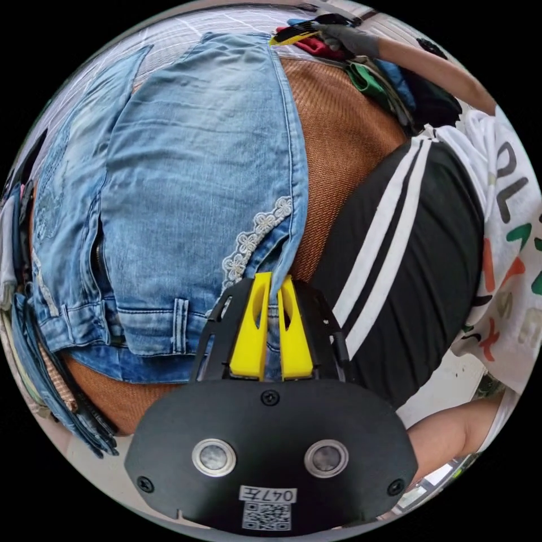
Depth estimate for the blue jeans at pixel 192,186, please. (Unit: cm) approximately 23.4cm
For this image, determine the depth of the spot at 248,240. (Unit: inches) approximately 10.8in
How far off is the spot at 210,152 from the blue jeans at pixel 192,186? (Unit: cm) approximately 7.9cm
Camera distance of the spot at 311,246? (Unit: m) approximately 0.307m
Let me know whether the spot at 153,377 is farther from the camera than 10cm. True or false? true
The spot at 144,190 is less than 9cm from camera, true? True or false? false
